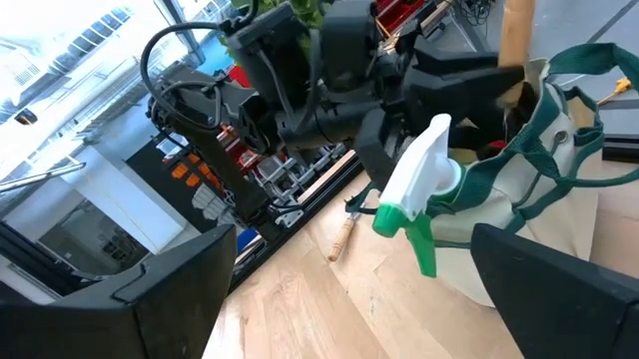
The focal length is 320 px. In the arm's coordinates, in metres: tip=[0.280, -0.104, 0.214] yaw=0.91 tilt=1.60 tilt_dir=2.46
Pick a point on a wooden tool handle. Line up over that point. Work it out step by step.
Wooden tool handle: at (340, 243)
Spot straight below the gripper: below the image
Error right in the image ≈ -0.124 m
Error up in the image ≈ 0.388 m
Image right, in the arm's axes = (cos(yaw), sin(yaw)) = (cos(0.91), sin(0.91)) = (0.614, 0.790)
Image up, in the arm's axes = (-sin(yaw), cos(yaw)) = (-0.790, 0.614)
Move = error right × image right + error up × image up = -0.124 × (0.614, 0.790) + 0.388 × (-0.790, 0.614) = (-0.383, 0.140) m
Goal = tip + move = (0.280, -0.104) + (-0.383, 0.140) = (-0.103, 0.036) m
Distance to move = √((-0.383)² + 0.140²) = 0.408 m
Lined up already (within 0.02 m)? 0.408 ≥ 0.02, so no
